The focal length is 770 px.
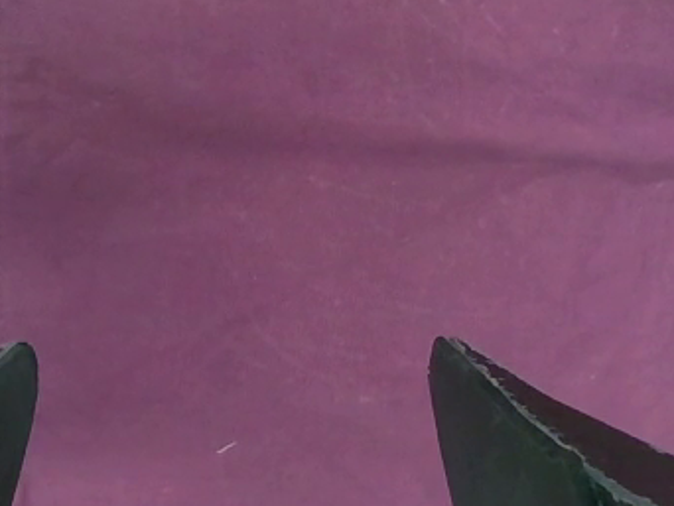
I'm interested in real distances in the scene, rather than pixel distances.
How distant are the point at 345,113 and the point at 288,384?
0.297 feet

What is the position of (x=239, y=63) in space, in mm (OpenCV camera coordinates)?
(-28, -54, 215)

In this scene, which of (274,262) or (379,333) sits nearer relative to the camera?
(274,262)

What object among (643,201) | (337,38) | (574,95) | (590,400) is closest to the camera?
(337,38)

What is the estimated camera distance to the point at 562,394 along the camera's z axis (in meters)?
0.293

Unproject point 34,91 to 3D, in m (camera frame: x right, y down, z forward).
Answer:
(-0.081, -0.043, 0.199)

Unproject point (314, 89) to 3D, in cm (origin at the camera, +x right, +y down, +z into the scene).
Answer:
(-0.7, -4.8, 22.4)

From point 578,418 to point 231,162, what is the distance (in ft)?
0.466

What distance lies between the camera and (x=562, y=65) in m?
0.248

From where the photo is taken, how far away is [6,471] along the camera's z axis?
0.127 m

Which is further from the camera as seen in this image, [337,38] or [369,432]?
[369,432]

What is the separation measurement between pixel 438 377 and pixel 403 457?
144 millimetres

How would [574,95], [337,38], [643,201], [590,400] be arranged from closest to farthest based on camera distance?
[337,38]
[574,95]
[643,201]
[590,400]

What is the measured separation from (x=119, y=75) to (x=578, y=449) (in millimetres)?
159

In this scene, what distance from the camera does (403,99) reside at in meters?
0.234

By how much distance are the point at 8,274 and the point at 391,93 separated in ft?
0.407

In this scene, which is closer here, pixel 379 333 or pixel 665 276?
pixel 379 333

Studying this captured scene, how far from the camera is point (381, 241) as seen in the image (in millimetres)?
247

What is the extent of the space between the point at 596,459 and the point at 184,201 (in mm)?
156

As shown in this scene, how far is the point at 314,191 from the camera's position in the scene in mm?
235

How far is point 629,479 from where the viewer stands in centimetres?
8.4

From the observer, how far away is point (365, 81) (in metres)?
0.229

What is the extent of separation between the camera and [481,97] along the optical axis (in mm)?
242
